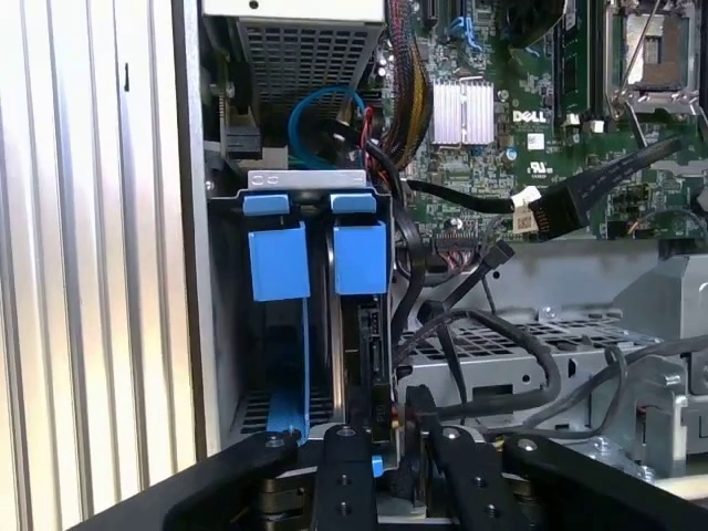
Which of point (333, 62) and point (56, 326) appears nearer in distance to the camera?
point (333, 62)

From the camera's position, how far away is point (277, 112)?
0.233 m

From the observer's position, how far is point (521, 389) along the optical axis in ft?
0.807

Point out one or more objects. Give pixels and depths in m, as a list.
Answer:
- perforated grey cage (575, 339): 0.278 m
- disk (364, 343): 0.175 m
- black plug (415, 403): 0.143 m

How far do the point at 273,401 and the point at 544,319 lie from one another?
22.1 centimetres

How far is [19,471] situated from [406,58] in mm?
363

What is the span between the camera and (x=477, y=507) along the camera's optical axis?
8.2 cm

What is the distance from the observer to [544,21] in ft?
0.826

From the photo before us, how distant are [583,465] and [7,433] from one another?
0.353 meters

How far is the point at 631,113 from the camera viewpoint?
313mm

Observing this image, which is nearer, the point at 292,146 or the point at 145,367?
the point at 292,146

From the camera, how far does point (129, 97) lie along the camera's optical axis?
0.966 ft

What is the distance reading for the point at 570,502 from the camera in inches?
3.82

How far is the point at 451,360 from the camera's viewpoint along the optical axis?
0.233 m

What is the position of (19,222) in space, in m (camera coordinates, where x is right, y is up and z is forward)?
(-0.223, 0.031, 0.287)

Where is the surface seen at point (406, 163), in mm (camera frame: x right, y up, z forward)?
(29, 61, 248)

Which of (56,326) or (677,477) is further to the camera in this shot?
(56,326)

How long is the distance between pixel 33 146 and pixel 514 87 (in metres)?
0.332
